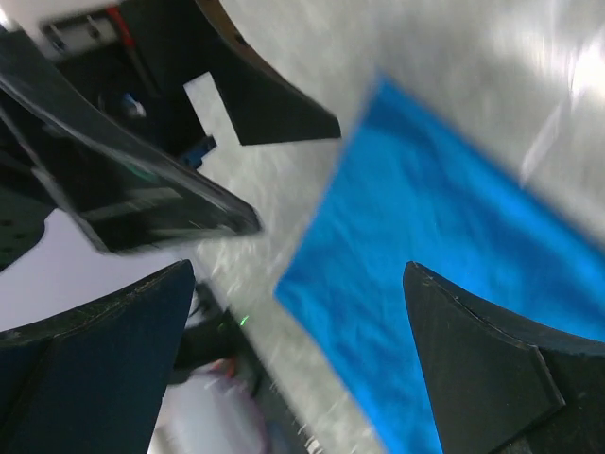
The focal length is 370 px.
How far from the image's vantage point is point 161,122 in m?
0.222

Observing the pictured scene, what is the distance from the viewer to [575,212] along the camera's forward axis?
0.202 metres

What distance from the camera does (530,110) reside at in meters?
0.214

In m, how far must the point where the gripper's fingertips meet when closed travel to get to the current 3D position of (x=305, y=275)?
0.239

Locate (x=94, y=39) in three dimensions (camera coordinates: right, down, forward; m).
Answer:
(-0.108, -0.093, 0.183)

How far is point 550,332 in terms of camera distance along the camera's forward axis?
0.079 metres

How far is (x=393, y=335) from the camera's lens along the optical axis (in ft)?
1.006

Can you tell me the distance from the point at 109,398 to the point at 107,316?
0.065ft

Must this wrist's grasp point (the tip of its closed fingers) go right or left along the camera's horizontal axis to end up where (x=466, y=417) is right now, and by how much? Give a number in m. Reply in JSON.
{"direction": "right", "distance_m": 0.044}

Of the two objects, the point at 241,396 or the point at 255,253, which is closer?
the point at 255,253

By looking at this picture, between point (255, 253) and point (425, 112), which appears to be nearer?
point (425, 112)

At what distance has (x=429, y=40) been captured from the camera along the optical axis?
0.261 metres

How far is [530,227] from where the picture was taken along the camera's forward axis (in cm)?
21.9

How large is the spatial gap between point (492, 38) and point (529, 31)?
0.022 m

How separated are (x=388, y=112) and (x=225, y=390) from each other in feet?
1.604

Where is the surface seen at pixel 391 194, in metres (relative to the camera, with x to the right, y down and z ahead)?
(0.065, -0.024, 0.296)

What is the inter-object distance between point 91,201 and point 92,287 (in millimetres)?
657

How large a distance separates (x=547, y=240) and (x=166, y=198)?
207mm

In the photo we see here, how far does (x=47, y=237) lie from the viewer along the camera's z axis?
637mm

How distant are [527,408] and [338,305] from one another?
0.293m

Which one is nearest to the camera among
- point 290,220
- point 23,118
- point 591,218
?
point 23,118

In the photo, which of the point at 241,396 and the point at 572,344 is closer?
the point at 572,344

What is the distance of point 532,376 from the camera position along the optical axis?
6.3 centimetres

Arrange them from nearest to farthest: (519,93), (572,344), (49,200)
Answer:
(572,344) → (519,93) → (49,200)

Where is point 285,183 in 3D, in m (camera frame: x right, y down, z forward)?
(-0.027, -0.047, 0.413)

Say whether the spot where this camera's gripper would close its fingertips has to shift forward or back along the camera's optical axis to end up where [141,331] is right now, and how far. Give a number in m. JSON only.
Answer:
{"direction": "back", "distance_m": 0.044}

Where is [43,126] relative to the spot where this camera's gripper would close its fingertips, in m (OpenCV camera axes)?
(-0.103, -0.059, 0.000)
